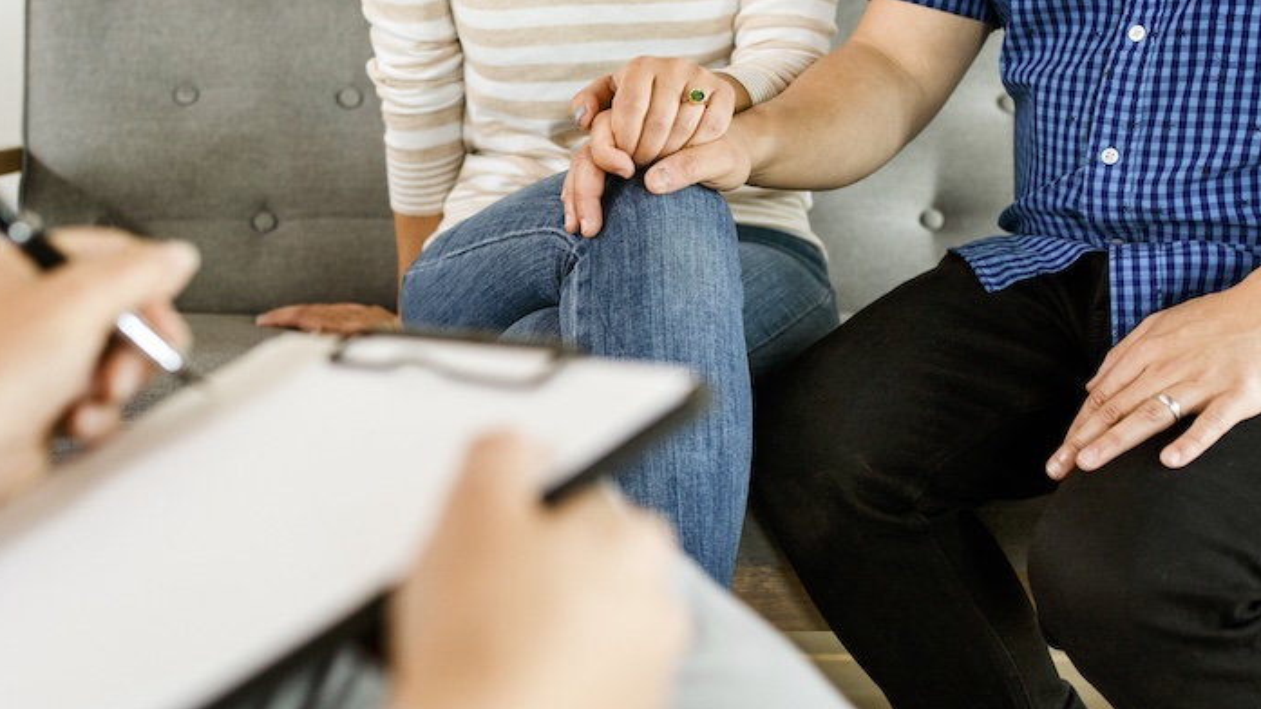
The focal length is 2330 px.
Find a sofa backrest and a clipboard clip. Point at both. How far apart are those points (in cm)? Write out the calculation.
Sofa backrest: at (290, 98), depth ≈ 210.0 cm
Clipboard clip: at (453, 357), depth ≈ 103.9 cm
Offset in the image plane ≈ 27.2 cm
Depth offset = 210.0 − 103.9 = 106.1 cm
Distance = √(offset in the image plane² + depth offset²) = √(27.2² + 106.1²) = 109.5 cm
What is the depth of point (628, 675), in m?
0.876
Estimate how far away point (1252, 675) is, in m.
1.373
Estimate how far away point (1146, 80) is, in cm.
155.6
